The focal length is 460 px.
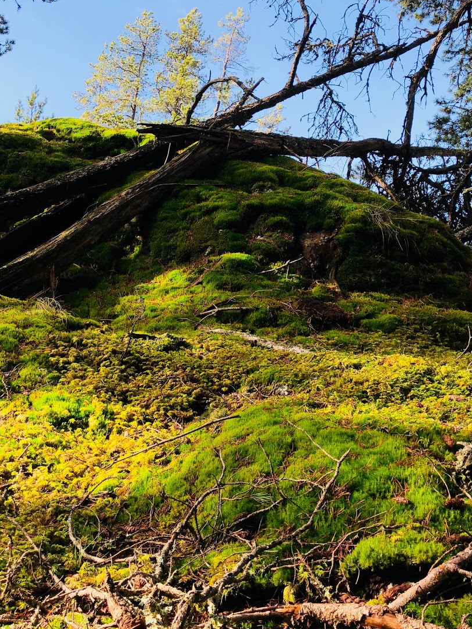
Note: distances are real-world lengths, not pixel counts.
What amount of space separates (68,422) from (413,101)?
10.4 m

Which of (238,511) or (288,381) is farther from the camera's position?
(288,381)

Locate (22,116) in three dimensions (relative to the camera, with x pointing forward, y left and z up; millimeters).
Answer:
(29047, 13936, 12923)

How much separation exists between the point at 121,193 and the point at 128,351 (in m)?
4.50

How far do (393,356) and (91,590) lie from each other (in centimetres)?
380

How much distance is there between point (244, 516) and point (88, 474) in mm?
1317

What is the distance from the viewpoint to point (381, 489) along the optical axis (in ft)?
8.82

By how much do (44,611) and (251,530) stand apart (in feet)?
3.53

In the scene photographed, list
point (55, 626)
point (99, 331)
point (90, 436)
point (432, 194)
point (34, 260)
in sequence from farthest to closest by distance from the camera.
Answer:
point (432, 194) → point (34, 260) → point (99, 331) → point (90, 436) → point (55, 626)

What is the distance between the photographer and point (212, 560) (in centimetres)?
242

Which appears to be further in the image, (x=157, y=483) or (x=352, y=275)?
(x=352, y=275)

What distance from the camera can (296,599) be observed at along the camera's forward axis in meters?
2.20

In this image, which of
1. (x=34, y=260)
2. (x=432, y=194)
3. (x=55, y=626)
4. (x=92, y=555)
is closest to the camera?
(x=55, y=626)

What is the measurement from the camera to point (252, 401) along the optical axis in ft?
13.5

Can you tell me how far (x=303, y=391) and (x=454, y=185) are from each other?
961cm

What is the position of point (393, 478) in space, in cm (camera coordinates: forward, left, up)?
(273, -89, -93)

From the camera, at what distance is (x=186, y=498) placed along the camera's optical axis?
2916mm

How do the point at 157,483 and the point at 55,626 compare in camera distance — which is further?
the point at 157,483

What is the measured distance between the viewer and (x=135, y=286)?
7.55m

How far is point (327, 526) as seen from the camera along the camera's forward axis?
8.19ft

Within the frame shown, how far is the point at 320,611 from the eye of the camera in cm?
197

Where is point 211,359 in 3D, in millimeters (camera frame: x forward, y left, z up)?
(5049, 267, -476)

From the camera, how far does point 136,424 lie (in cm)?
399
